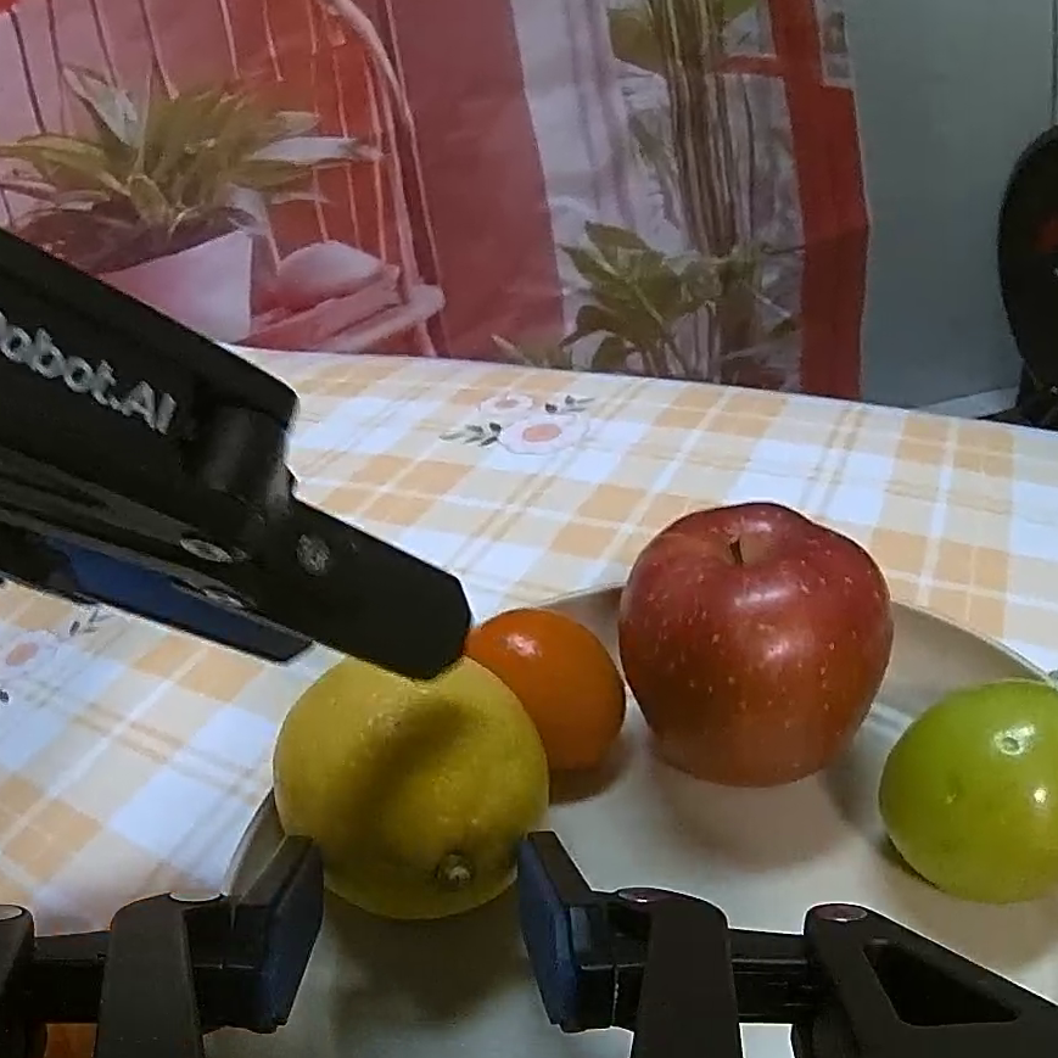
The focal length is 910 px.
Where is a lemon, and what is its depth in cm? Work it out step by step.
Position in the image: (416, 788)
Opposite edges: (274, 790), (547, 787)
Size in pixels = √((547 - 274)² + (790 - 787)²) = 273 px
Actual size ≈ 5.0 cm
Depth = focal length · actual size / size in pixels = 910 · 5.0 / 273 = 16.7 cm
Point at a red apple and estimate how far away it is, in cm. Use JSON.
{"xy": [755, 622], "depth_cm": 16.7}
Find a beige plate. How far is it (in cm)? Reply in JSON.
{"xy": [410, 1013], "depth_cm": 17.3}
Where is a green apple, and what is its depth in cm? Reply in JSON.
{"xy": [992, 782], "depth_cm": 14.1}
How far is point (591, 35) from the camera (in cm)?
63.7
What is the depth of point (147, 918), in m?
0.090
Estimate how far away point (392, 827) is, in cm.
15.3
